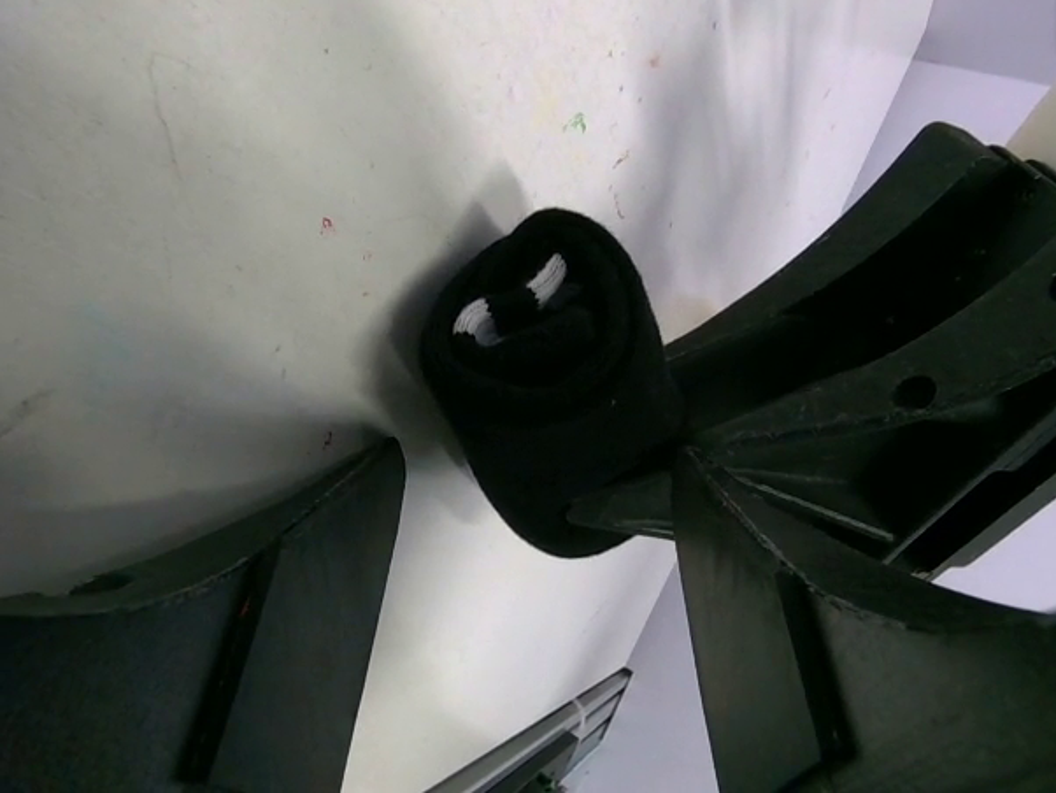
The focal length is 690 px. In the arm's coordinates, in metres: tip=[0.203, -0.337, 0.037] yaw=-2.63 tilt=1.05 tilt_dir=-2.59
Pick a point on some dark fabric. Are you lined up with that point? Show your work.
Dark fabric: pixel (558, 407)
Where the gripper would land if lowered vertically: (531, 458)
Gap right in the image: about -0.009 m, ignoring height (the point only appears right of the landing spot because of the viewpoint)
Gap up in the image: about 0.034 m
Image right, in the arm's axes = (cos(yaw), sin(yaw)) = (cos(-2.63), sin(-2.63)) = (-0.872, -0.490)
Image up, in the arm's axes = (-sin(yaw), cos(yaw)) = (0.490, -0.872)
Move = gap right * image right + gap up * image up = -0.009 * (-0.872, -0.490) + 0.034 * (0.490, -0.872) = (0.025, -0.025) m
New position = tip + move = (0.203, -0.337) + (0.025, -0.025) = (0.228, -0.362) m
Distance to move = sqrt(0.025^2 + (-0.025)^2) = 0.035 m
Lined up (within 0.02 m)? 0.035 >= 0.02, so no
